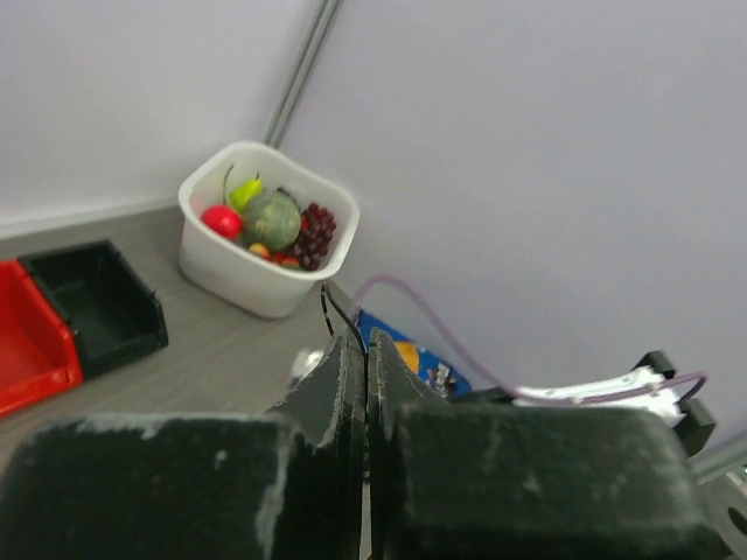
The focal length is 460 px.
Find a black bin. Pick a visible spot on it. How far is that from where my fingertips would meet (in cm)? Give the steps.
Where the fingertips would meet: pixel (364, 339), depth: about 14.9 cm
Black bin: pixel (97, 294), depth: about 68.9 cm
Forward = object depth - fingertip depth = 68.9 - 14.9 = 54.0 cm
Right of the fingertips: about -41.7 cm
Down from the fingertips: about 0.0 cm
Distance = sqrt(forward^2 + right^2 + down^2) = sqrt(54.0^2 + (-41.7)^2 + 0.0^2) = 68.2 cm
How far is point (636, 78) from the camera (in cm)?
64.4
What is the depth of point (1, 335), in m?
0.58
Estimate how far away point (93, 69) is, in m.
0.64
